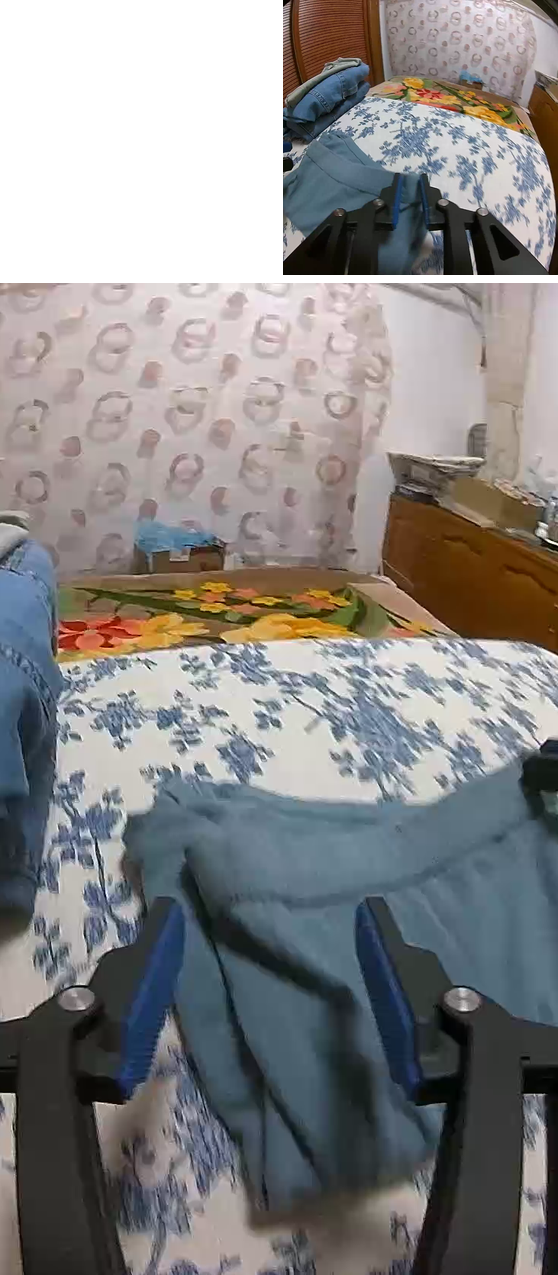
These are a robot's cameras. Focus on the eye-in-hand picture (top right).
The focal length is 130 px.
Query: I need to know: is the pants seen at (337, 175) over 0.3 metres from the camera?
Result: No.
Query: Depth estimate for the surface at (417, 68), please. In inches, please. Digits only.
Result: 75.6
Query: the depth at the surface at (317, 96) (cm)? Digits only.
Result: 19.3
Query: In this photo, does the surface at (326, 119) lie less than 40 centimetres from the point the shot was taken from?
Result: Yes.
